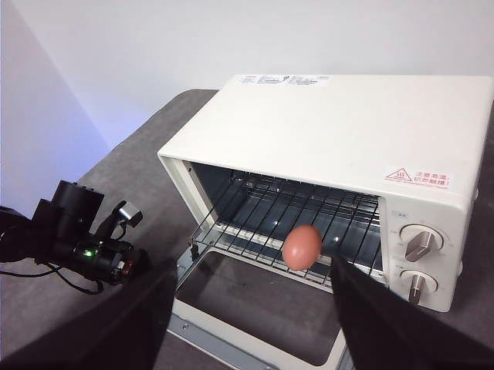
If the robot grabbed the red warning triangle sign when it meant to grab the egg at (x=302, y=244), did it err to the left or right? Format: JSON

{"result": "right"}

After rotating the image 180 degrees, would the red warning triangle sign be shown lower than the egg at (x=302, y=244)? Format: JSON

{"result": "yes"}

In a left-right flipped copy of this picture, which side would the egg at (x=302, y=244) be on relative to the red warning triangle sign, right or left? Format: JSON

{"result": "right"}

Scanning upward from the bottom edge of the image, which of the egg at (x=302, y=244) or the red warning triangle sign do you hit first? Format: JSON

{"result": "the egg"}

